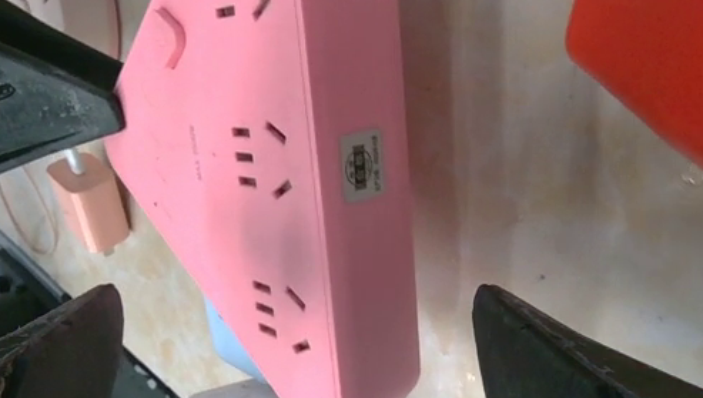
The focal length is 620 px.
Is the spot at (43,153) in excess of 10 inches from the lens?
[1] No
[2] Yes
[1]
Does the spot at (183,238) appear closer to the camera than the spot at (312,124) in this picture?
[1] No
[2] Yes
[1]
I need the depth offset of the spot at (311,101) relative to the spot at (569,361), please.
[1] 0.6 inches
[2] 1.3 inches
[2]
